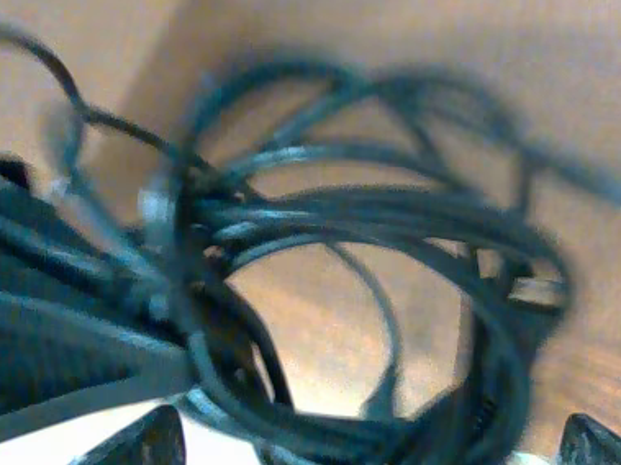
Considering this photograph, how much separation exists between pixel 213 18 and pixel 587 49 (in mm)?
549

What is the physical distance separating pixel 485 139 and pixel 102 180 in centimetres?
56.3

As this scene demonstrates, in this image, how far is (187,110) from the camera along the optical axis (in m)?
0.712

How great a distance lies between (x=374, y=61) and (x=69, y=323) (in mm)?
446

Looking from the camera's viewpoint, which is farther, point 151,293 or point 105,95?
point 105,95

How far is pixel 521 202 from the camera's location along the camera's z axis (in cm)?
36.1

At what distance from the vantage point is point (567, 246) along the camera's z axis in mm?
327

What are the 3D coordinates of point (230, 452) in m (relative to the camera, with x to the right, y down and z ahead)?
(-0.064, 0.178, 0.434)

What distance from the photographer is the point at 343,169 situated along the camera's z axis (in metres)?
0.487

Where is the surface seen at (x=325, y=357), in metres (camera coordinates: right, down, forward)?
(0.013, 0.098, 0.413)

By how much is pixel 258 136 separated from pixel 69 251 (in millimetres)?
450

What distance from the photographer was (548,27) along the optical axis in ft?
1.334

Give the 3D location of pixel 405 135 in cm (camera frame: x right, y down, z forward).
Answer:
(8.3, -8.4, 45.6)

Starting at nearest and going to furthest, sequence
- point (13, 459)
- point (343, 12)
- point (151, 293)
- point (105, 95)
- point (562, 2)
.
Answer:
1. point (151, 293)
2. point (562, 2)
3. point (343, 12)
4. point (13, 459)
5. point (105, 95)

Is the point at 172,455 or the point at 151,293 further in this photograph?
the point at 151,293

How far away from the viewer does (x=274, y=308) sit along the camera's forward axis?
1.542ft

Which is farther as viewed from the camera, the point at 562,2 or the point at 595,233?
the point at 562,2

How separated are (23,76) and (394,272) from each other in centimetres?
61.6

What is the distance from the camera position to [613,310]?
293 millimetres

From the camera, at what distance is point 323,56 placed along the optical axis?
1.890ft

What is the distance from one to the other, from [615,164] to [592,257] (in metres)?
0.066

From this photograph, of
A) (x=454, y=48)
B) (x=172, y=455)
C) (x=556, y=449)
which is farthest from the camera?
(x=454, y=48)

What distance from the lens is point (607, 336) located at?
29.0 centimetres
